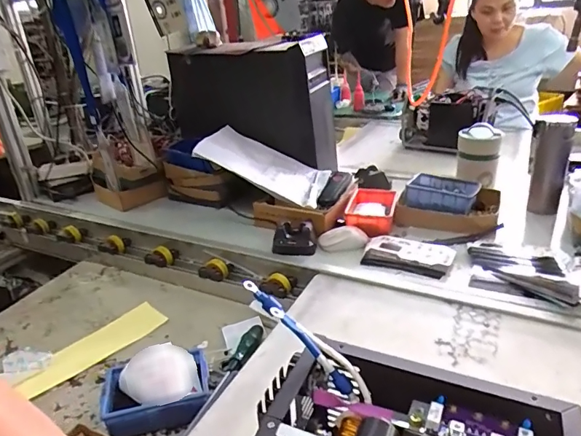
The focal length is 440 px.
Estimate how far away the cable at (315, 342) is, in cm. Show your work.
Opposite edges: (255, 283), (364, 402)
Physical size ~ 15.4 cm
Size in the image = sqrt((364 - 255)**2 + (402 - 283)**2) = 161 px
Depth = focal length * physical size / size in the image = 440 * 15.4 / 161 = 42.1 cm
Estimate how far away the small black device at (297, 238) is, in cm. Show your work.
Opposite edges: (272, 239), (316, 239)
Physical size ~ 8.9 cm
Size in the image = 316 - 272 = 44 px
Depth = focal length * physical size / size in the image = 440 * 8.9 / 44 = 89.0 cm
